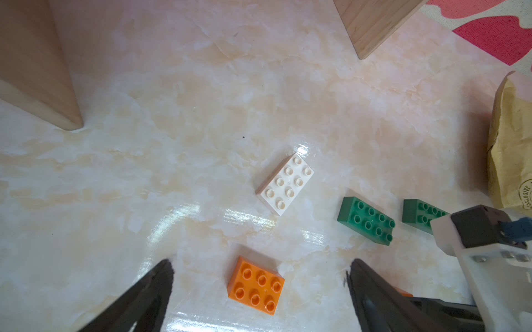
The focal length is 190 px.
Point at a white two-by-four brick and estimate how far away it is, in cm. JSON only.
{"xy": [279, 189], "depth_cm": 20.3}
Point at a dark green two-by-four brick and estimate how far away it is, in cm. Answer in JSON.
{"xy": [359, 216], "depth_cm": 21.7}
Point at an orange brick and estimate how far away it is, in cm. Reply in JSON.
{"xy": [255, 285], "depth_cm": 17.9}
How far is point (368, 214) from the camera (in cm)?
22.3
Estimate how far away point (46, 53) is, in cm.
16.1
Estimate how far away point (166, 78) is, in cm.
21.3
